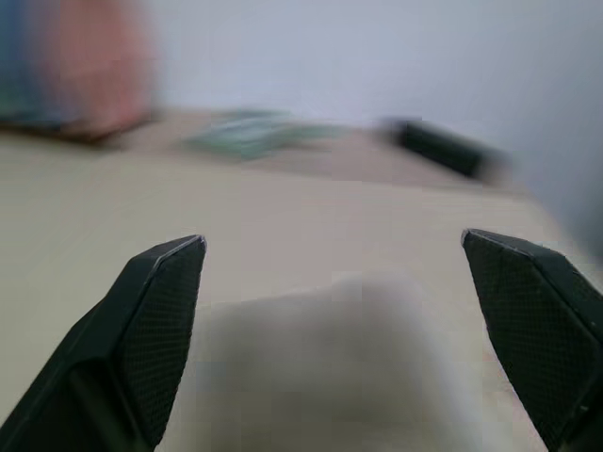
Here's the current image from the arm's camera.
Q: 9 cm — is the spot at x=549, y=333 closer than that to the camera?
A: yep
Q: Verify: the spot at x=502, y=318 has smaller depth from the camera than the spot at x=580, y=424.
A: nope
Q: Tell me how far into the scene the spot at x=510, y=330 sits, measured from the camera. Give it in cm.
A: 7.9 cm
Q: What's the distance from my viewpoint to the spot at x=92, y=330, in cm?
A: 6.0 cm
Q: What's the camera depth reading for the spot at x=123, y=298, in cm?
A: 6.5 cm
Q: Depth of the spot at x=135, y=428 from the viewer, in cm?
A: 6.4 cm
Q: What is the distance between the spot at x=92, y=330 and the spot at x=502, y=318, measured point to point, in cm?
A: 8.2 cm
